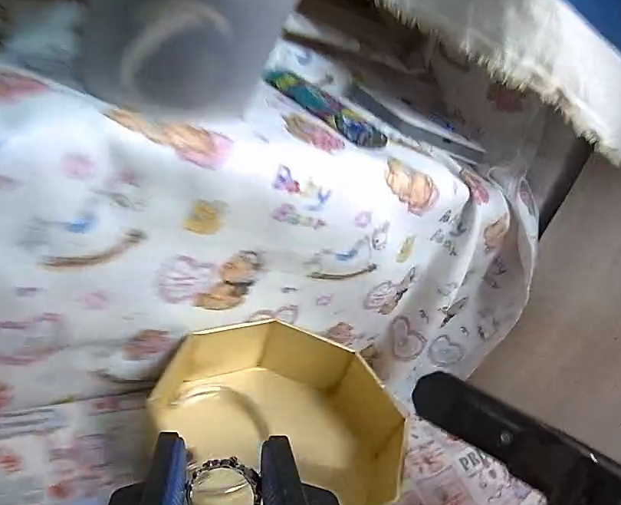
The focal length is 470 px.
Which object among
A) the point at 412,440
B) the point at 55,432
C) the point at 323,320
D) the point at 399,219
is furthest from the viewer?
the point at 412,440

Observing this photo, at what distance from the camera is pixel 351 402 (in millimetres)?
257

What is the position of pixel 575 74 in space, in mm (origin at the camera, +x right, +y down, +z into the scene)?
(140, -95, 204)

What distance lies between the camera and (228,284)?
0.711 ft

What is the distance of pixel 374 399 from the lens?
0.786 feet

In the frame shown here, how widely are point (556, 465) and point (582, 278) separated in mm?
251

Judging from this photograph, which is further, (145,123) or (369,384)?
(369,384)

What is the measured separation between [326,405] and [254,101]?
0.170m

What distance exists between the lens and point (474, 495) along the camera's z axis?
28.3cm

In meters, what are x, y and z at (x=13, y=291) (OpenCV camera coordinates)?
(-0.108, 0.011, 0.148)

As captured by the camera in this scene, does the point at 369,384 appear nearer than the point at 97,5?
No

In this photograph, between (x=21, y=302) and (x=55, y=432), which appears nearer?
(x=21, y=302)

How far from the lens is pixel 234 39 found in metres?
0.158

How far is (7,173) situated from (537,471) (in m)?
0.185

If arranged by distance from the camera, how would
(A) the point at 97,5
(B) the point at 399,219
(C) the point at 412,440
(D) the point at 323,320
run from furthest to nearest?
(C) the point at 412,440 > (D) the point at 323,320 > (B) the point at 399,219 > (A) the point at 97,5

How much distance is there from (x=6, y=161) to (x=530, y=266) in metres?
0.324

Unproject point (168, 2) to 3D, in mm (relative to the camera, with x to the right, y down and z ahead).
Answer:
(-43, -87, 139)

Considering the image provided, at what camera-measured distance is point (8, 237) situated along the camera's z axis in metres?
0.135

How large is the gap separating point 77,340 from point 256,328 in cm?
9.6

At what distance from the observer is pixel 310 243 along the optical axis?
0.715ft

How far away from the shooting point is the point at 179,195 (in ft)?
0.542

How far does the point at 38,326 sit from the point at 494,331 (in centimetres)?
33.8

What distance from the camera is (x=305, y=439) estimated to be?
9.39 inches
